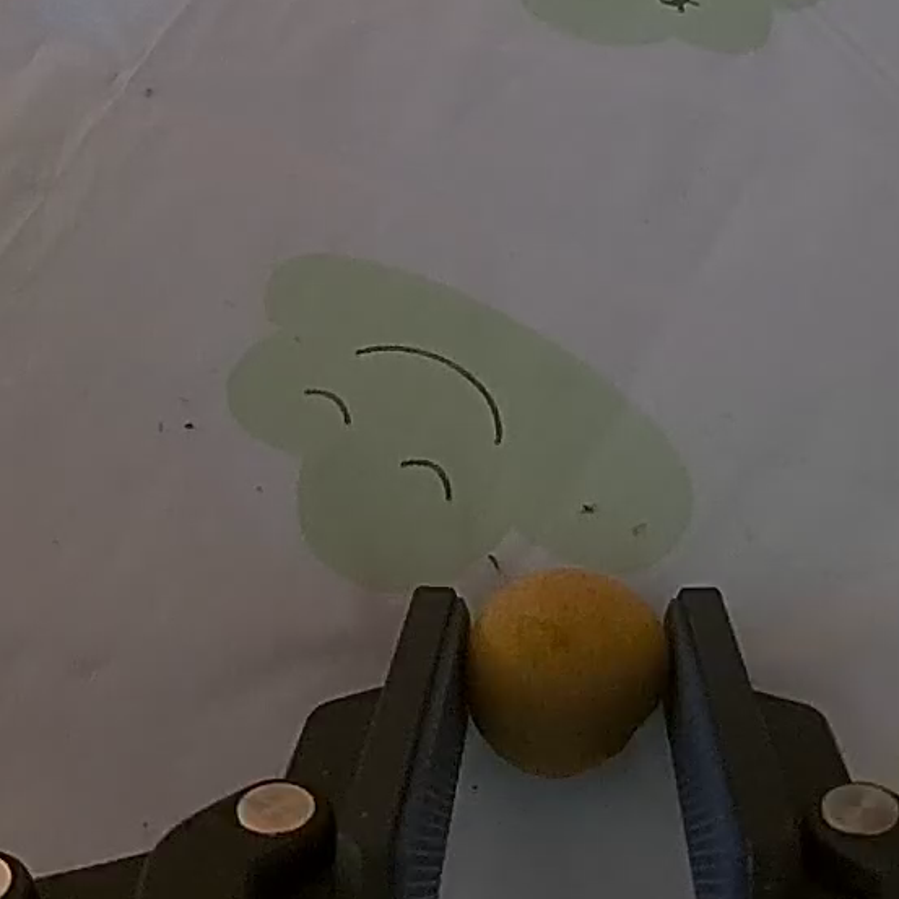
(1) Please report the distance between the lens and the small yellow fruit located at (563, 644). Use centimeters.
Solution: Around 10.8 cm
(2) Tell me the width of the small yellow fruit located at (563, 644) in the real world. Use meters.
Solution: Around 0.022 m
